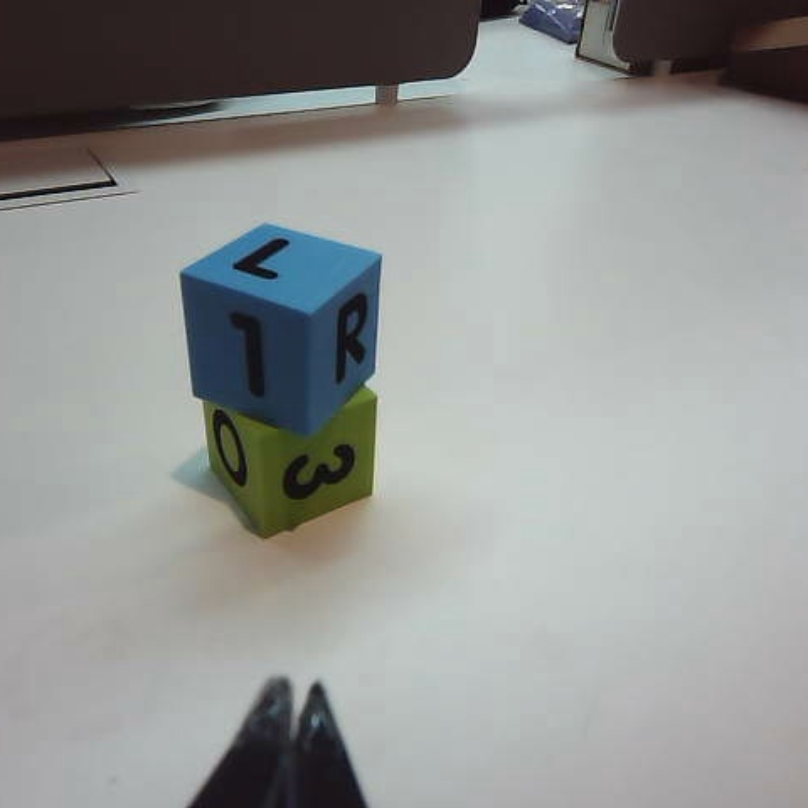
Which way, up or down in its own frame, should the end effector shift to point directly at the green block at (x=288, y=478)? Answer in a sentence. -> In the gripper's frame, the vertical direction toward the green block at (x=288, y=478) is down.
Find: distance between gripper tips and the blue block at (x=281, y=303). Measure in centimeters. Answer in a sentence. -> From the fingertips, the distance to the blue block at (x=281, y=303) comes to 16.0 cm.
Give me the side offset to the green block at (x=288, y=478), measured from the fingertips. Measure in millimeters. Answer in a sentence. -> The lateral shift required before the jaws line up with the green block at (x=288, y=478) is 24 mm left.
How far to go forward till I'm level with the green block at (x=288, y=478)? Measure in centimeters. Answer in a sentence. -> Ignoring sideways offset, the green block at (x=288, y=478) is ahead of the fingertips along the tool axis by 16.9 cm.
